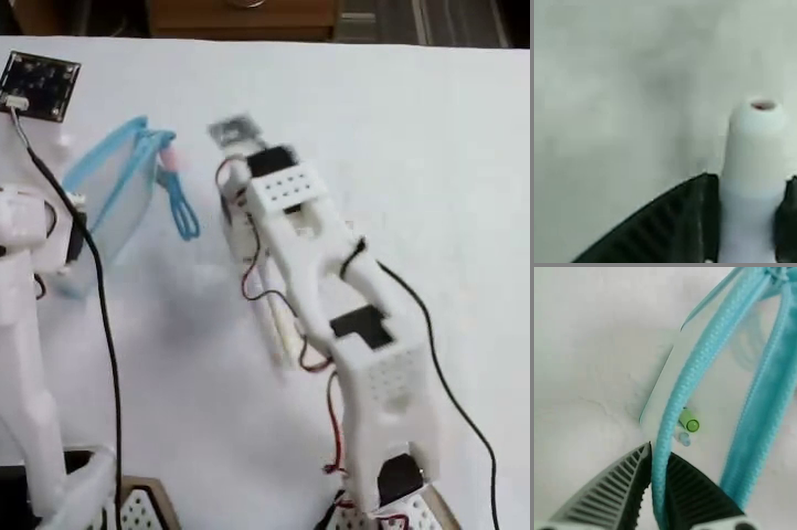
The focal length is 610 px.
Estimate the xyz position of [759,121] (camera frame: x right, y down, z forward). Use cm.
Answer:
(1.9, -0.2, 12.1)

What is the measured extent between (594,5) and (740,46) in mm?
35

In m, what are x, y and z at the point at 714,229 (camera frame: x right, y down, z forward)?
(0.011, 0.021, 0.132)

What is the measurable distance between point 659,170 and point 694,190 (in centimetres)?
3.4

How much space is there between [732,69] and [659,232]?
5.0cm

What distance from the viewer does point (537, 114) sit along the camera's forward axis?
6.41 inches

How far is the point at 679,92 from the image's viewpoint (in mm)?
153

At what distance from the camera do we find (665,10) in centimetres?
14.5

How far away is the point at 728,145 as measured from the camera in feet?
0.420

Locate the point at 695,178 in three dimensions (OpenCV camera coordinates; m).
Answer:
(0.007, 0.010, 0.135)

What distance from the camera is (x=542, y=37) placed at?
154 mm

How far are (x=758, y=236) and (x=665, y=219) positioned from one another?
0.023 metres

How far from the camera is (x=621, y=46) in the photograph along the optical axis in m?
0.151

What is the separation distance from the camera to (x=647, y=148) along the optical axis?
0.161 meters

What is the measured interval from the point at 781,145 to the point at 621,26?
0.166 ft

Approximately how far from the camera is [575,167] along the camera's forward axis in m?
0.167

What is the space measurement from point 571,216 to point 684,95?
0.157 feet

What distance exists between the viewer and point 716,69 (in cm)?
14.9
